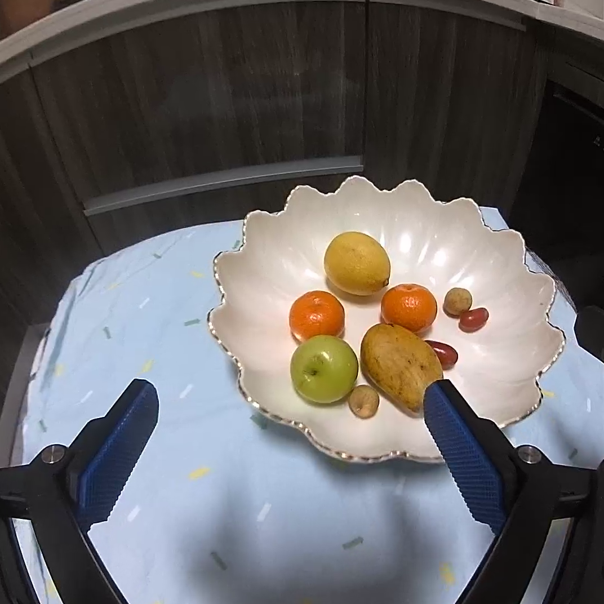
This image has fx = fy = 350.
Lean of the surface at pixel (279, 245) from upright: 39°
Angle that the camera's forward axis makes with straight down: 41°
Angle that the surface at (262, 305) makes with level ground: 46°
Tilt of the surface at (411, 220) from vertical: 40°
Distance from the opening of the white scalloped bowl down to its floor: 0.061m
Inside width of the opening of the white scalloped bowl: 0.268m
